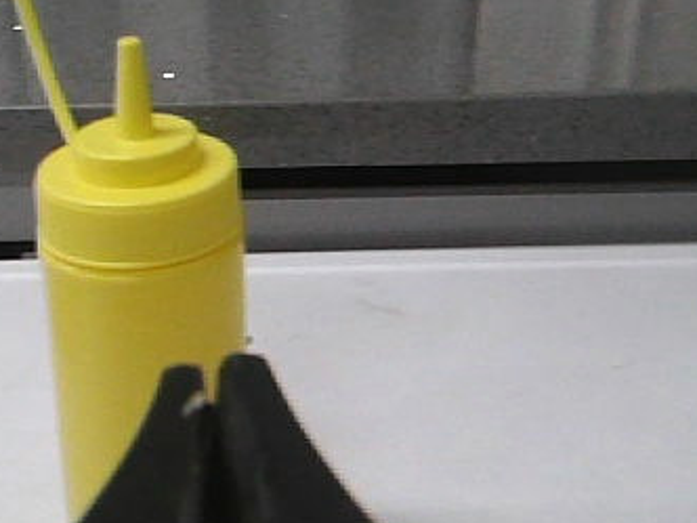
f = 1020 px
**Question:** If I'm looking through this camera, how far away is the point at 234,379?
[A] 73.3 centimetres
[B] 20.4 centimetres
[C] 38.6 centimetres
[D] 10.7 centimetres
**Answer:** D

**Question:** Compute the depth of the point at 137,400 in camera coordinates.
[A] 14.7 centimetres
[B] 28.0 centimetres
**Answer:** B

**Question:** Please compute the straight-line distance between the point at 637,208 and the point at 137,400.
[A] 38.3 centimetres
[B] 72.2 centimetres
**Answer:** A

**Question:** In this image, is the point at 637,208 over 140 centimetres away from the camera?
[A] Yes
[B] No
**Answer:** B

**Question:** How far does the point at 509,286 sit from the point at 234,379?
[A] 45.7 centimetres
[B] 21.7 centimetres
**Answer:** A

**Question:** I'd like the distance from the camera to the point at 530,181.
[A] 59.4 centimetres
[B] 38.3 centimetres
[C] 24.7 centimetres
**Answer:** A

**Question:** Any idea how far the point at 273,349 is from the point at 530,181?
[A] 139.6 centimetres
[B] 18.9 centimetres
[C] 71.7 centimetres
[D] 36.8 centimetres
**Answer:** B

